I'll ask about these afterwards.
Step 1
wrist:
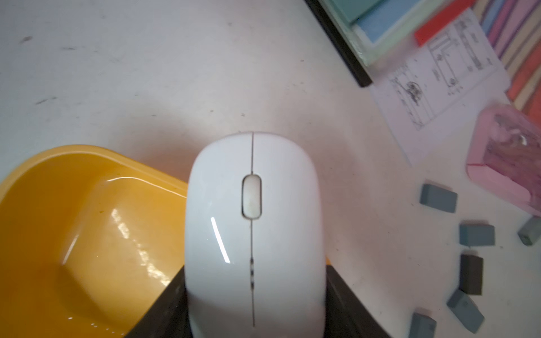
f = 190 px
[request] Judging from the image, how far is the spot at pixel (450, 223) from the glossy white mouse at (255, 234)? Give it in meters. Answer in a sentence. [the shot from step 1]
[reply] The vector from the spot at pixel (450, 223) to the glossy white mouse at (255, 234) has a length of 0.323 m.
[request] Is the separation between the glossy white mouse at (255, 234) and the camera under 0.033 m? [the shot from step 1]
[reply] no
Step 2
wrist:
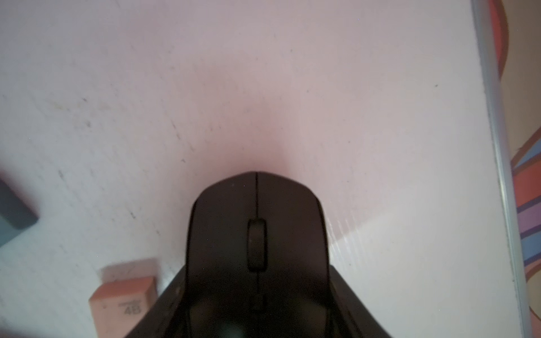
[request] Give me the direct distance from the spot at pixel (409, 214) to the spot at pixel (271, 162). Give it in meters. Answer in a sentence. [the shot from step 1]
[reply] The spot at pixel (409, 214) and the spot at pixel (271, 162) are 0.254 m apart.
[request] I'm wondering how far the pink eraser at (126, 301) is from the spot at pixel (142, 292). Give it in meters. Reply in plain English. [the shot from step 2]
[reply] Straight-line distance, the spot at pixel (142, 292) to the pink eraser at (126, 301): 0.009 m.
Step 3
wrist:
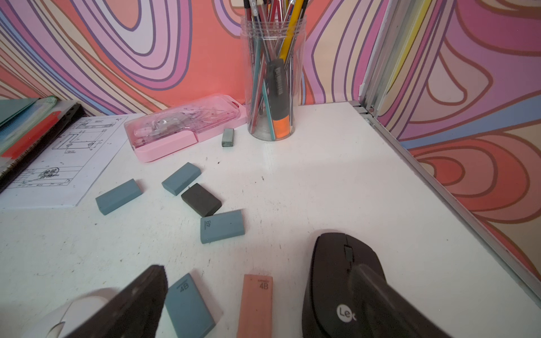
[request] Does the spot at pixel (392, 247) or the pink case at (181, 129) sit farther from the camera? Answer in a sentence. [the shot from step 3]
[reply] Out of the spot at pixel (392, 247) and the pink case at (181, 129), the one further from the camera is the pink case at (181, 129).
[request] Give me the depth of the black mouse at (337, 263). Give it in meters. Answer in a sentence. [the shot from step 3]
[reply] The black mouse at (337, 263) appears at a camera distance of 0.156 m.
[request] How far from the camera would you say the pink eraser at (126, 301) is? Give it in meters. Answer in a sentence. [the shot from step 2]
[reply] The pink eraser at (126, 301) lies at roughly 0.095 m from the camera.
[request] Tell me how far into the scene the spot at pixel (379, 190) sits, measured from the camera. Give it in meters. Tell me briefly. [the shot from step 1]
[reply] The depth of the spot at pixel (379, 190) is 0.241 m.
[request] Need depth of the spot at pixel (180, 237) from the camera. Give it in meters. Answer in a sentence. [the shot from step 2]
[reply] Seen from the camera, the spot at pixel (180, 237) lies at a depth of 0.102 m.
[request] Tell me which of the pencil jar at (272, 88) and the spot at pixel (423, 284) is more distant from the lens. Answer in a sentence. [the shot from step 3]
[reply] Between the spot at pixel (423, 284) and the pencil jar at (272, 88), the one that lies farther from the camera is the pencil jar at (272, 88).
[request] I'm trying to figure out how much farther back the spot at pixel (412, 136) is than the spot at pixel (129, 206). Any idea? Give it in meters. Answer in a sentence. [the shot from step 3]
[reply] Depth-wise, the spot at pixel (412, 136) exceeds the spot at pixel (129, 206) by 0.115 m.
